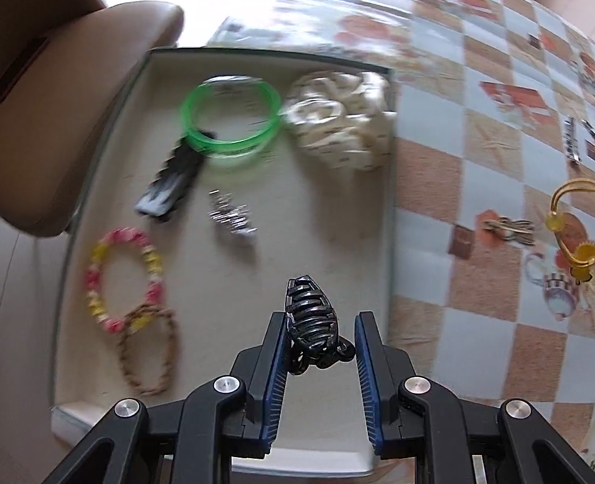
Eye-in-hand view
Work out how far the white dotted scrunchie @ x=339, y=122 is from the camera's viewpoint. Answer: 20.8 cm
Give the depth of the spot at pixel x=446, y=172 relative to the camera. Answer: 25.0 cm
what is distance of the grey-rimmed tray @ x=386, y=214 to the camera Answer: 21.2 cm
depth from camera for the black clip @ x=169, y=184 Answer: 22.5 cm
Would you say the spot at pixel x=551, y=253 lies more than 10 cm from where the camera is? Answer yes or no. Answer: yes
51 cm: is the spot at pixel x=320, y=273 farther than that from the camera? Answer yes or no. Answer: no
